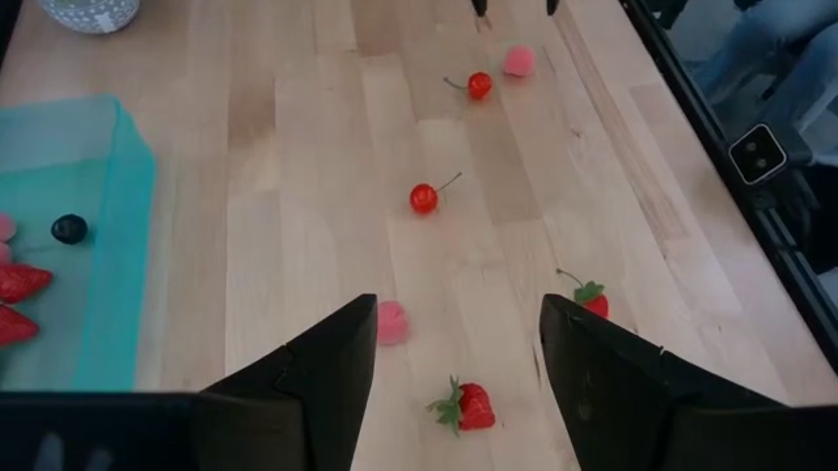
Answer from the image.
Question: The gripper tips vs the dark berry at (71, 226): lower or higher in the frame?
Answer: lower

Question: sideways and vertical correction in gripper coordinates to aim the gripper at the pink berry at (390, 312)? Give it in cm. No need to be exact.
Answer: left 3 centimetres and down 11 centimetres

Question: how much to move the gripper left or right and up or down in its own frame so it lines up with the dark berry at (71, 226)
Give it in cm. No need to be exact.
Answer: left 31 centimetres and down 6 centimetres

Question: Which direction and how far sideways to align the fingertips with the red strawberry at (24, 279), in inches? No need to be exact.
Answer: left 13 inches

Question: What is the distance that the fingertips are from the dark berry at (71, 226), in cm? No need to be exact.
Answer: about 39 centimetres

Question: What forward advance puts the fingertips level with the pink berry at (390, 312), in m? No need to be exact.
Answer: about 0.19 metres

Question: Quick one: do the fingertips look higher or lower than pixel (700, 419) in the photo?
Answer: higher

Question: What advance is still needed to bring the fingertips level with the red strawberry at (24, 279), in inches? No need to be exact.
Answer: about 8 inches

